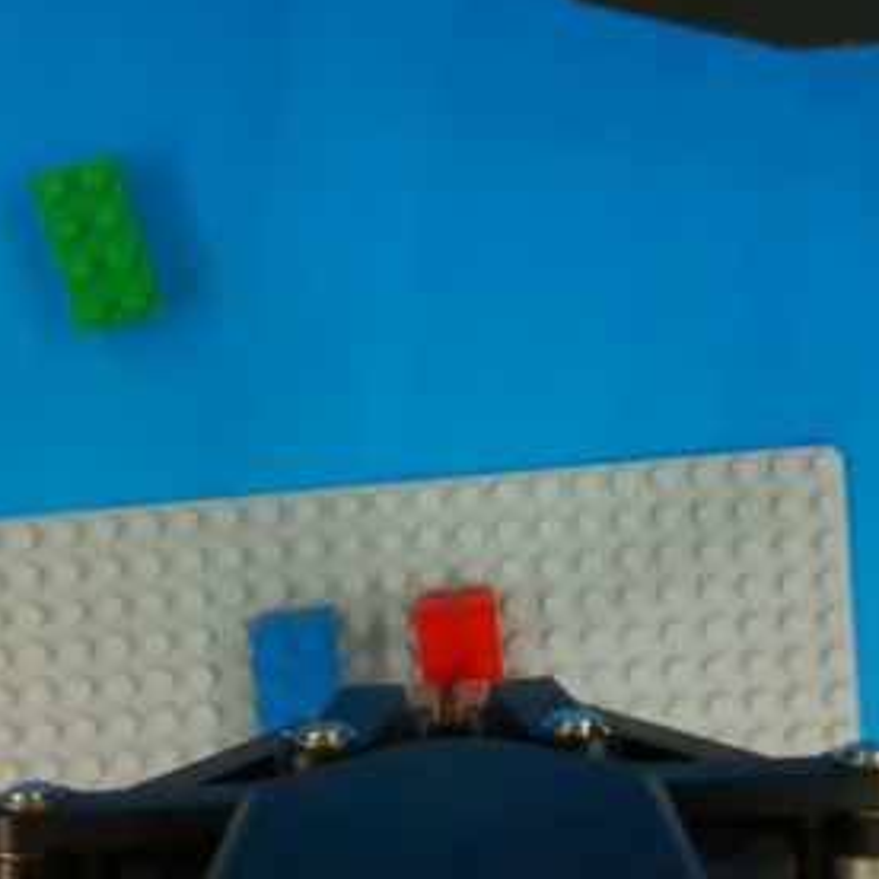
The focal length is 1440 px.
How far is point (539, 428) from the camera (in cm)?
28.8
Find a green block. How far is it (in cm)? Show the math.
Pixel: (81, 192)
Opposite edges: (73, 167), (122, 322)
Apparent size = sqrt((122 - 73)**2 + (322 - 167)**2) = 163 px
Physical size ~ 3.1 cm
Depth = focal length * physical size / apparent size = 1440 * 3.1 / 163 = 27.4 cm
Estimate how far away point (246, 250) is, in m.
0.28
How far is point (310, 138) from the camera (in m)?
0.28
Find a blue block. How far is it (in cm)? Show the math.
Pixel: (294, 635)
Opposite edges: (256, 670), (339, 670)
Apparent size = 339 - 256 = 83 px
Physical size ~ 1.6 cm
Depth = focal length * physical size / apparent size = 1440 * 1.6 / 83 = 27.8 cm
